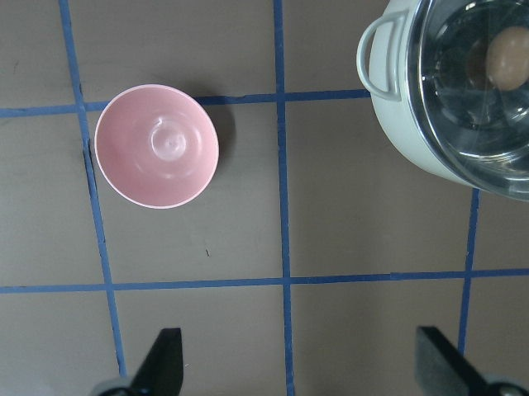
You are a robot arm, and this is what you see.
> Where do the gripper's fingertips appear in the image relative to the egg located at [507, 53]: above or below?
below
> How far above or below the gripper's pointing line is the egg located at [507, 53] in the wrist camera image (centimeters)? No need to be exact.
up 18 cm
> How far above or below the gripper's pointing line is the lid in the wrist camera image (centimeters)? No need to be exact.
up 18 cm
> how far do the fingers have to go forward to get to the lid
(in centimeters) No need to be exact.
24 cm
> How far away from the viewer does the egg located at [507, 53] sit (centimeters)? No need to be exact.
36 cm
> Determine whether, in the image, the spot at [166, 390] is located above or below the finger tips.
below
